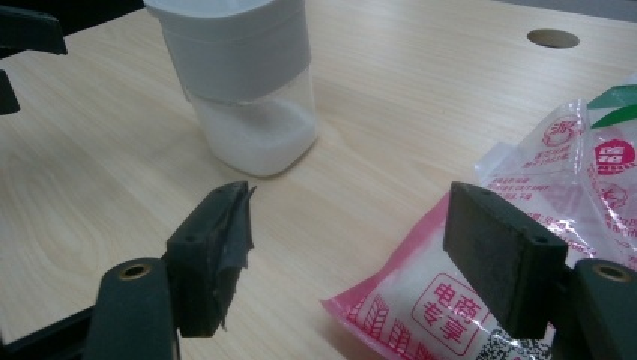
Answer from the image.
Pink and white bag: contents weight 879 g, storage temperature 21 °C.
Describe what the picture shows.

A black two-fingered gripper is over a light wood-grain table that holds a clear container of white powder with a pale grey top and a pink and white plastic bag with red print.

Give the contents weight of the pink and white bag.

The contents weight of the pink and white bag is 879 g.

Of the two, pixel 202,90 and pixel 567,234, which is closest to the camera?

Pixel 567,234.

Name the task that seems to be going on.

Picking up a plastic bag

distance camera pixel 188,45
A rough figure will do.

7 in.

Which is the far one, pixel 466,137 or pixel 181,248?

Pixel 466,137.

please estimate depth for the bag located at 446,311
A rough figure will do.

5 in.

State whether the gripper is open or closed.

The gripper is open.

